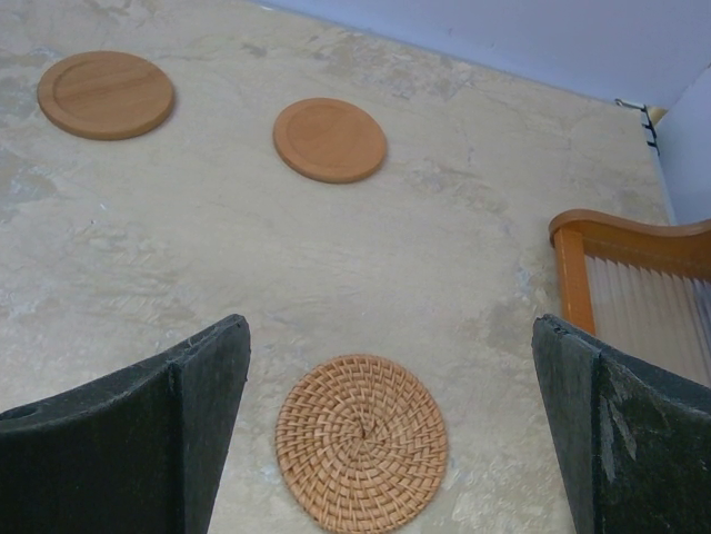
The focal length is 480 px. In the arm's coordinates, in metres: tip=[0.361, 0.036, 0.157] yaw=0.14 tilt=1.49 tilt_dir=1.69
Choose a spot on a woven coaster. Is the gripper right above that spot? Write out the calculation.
Woven coaster: pixel (362, 439)
Where the gripper would land: (336, 445)
Gap right in the picture ≈ 0.015 m
Gap up in the picture ≈ 0.004 m
Picture right, in the arm's axes = (cos(yaw), sin(yaw)) = (cos(0.14), sin(0.14)) = (0.990, 0.140)
Picture up, in the arm's axes = (-sin(yaw), cos(yaw)) = (-0.140, 0.990)
Move = gap right * picture right + gap up * picture up = 0.015 * (0.990, 0.140) + 0.004 * (-0.140, 0.990) = (0.014, 0.006) m
Target = tip + move = (0.361, 0.036) + (0.014, 0.006) = (0.375, 0.042) m
Length of the move = sqrt(0.014^2 + 0.006^2) = 0.015 m
Lined up (within 0.02 m)? 0.015 < 0.02, so yes
